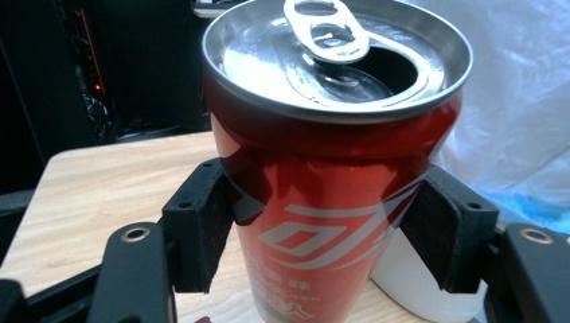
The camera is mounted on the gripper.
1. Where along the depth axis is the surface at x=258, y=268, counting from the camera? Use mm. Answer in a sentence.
I'd estimate 93 millimeters.
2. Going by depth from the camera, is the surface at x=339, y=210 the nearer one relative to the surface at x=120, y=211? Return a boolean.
true
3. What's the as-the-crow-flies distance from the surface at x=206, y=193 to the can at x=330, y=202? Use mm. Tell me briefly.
About 33 millimeters.
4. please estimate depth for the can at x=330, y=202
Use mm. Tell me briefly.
Looks like 63 millimeters.
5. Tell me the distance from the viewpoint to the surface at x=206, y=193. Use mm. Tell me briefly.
About 76 millimeters.
